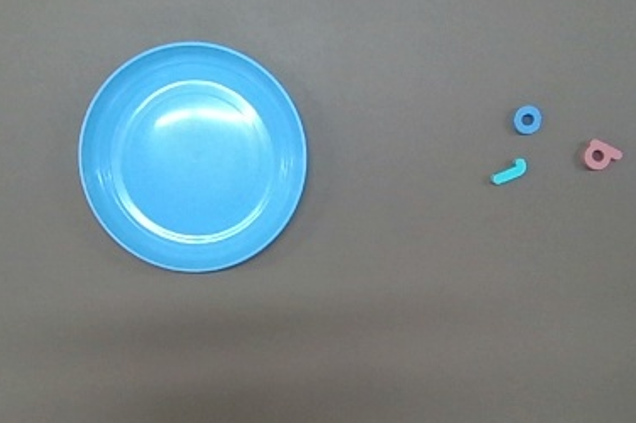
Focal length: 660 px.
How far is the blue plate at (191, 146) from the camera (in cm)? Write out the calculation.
Physical size ≈ 19.9 cm
Edges: (193, 43), (193, 271)
Apparent size = 271 − 43 = 228 px
Distance from the camera = focal length × physical size ÷ apparent size = 660 × 19.9 ÷ 228 = 57.6 cm
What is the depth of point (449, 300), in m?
0.617
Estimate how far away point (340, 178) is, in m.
0.600
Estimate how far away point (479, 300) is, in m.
0.618
